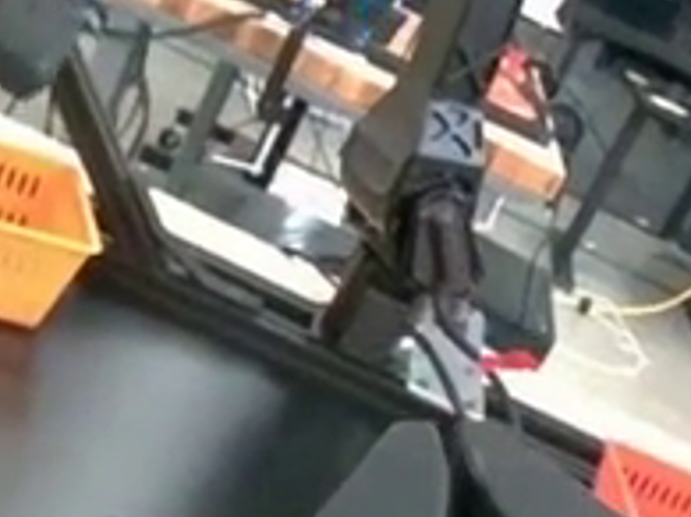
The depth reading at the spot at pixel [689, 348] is 3680 mm.
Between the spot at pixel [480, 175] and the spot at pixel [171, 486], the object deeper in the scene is the spot at pixel [480, 175].
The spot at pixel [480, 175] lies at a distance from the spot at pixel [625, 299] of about 3176 mm.
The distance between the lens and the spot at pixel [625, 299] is 3704 mm.
